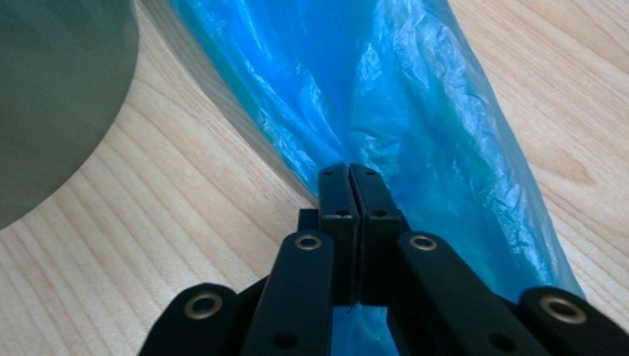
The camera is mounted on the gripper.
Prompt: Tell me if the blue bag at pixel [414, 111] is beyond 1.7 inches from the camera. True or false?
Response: true

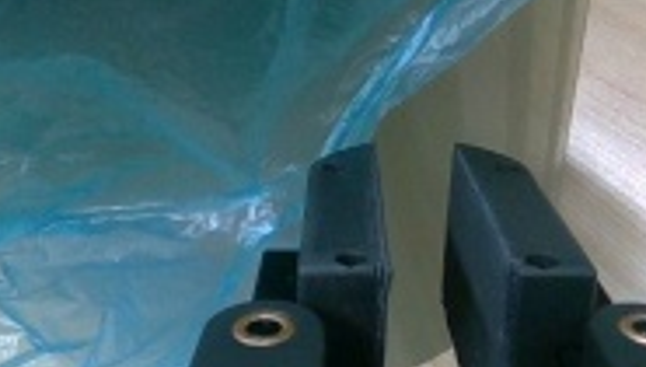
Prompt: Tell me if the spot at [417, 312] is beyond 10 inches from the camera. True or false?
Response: false

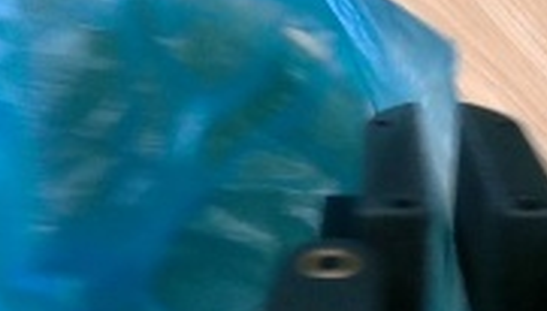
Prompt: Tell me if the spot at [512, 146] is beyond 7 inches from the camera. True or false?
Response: false

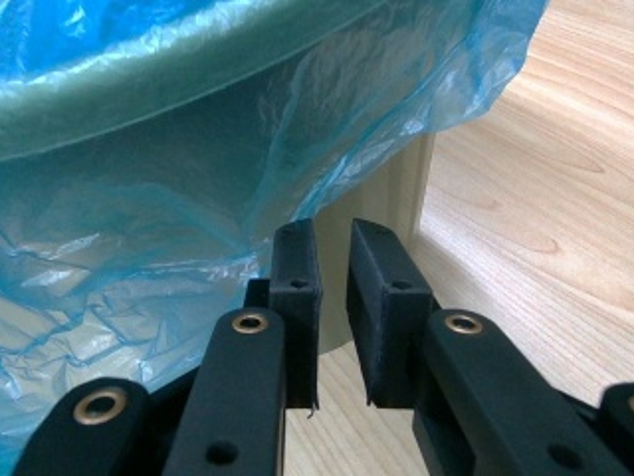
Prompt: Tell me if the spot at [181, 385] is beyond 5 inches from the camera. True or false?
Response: false

